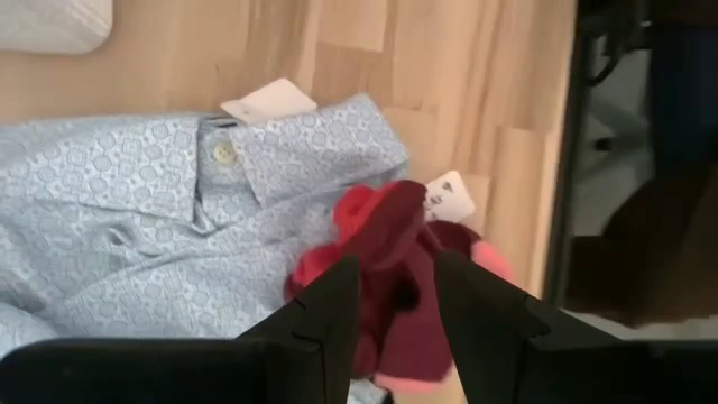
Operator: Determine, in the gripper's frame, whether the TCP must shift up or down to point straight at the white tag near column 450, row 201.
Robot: Down.
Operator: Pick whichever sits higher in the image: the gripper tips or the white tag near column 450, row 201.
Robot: The white tag near column 450, row 201.
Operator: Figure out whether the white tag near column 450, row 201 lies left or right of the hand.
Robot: Right.
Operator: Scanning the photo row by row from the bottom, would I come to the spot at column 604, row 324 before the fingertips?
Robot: Yes.
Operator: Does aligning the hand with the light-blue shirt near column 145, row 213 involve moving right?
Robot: No.
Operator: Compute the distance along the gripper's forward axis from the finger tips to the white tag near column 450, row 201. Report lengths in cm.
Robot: 14.6 centimetres.
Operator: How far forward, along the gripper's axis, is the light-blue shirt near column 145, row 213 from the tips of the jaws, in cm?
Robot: 6.7 centimetres.
